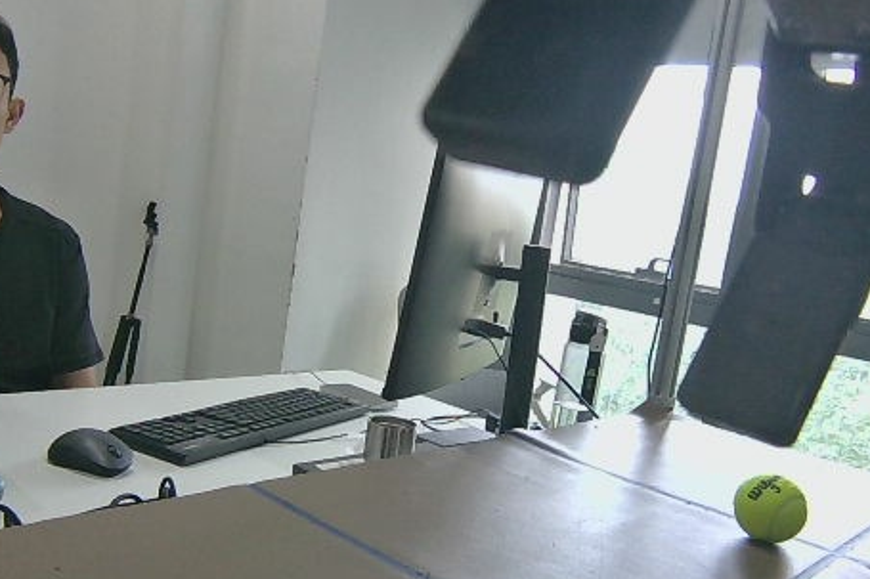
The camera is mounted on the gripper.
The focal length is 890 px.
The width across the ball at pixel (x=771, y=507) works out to 6.3 cm.
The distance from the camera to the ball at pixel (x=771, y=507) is 83.2 cm.
